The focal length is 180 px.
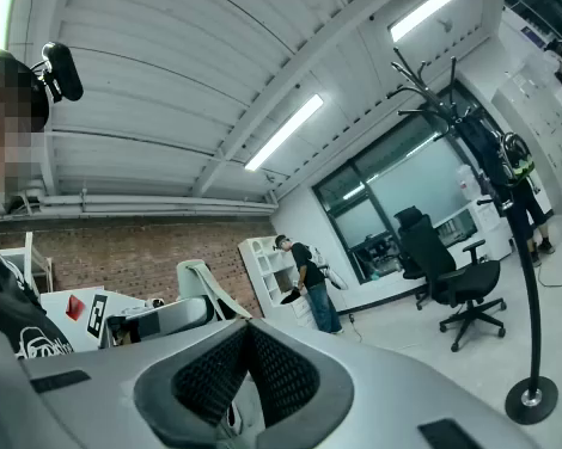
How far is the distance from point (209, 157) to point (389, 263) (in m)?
3.361

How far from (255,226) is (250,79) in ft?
8.717

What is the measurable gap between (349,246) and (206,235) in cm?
266.5

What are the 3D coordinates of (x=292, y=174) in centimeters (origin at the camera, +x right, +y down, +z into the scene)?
(24.8, -102.9, 371.8)

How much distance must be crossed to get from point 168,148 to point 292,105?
5.214 feet

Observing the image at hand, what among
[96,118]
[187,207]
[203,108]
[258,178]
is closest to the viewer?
[96,118]

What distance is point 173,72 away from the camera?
107.1 centimetres

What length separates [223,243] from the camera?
2.845 metres

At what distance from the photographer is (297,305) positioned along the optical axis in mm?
2457

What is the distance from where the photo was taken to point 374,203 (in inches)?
126.24

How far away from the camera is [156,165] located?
1820 mm

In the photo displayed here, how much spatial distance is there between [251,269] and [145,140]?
2.328m

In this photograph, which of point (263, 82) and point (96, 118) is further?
point (263, 82)

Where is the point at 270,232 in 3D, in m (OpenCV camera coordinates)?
(-0.221, 0.172, 3.981)

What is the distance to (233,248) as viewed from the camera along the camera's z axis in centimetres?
294.7

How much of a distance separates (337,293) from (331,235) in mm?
1134

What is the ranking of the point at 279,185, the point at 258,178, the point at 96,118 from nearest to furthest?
the point at 96,118, the point at 258,178, the point at 279,185

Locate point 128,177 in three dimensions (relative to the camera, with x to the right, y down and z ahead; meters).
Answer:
(-1.855, -0.615, 1.714)

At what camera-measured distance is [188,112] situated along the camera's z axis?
4.895 ft

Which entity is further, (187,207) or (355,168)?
(355,168)

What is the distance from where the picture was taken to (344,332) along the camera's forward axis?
8.175 ft

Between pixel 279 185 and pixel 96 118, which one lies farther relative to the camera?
pixel 279 185

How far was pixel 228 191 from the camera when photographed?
10.530 feet
